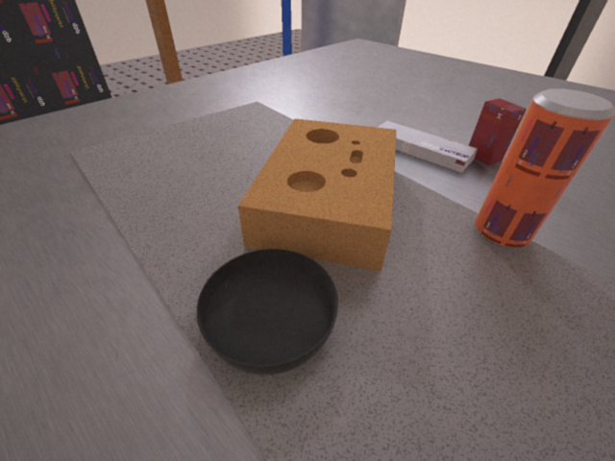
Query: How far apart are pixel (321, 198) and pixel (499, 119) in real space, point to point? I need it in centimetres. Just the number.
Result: 27.8
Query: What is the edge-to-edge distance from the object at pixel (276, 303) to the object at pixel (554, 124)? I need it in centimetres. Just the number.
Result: 16.9
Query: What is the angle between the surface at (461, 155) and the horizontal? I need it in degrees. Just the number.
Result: 2
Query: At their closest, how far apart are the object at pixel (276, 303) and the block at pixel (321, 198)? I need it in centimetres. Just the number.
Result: 1.3
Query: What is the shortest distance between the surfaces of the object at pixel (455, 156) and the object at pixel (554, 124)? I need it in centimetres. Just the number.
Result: 9.1
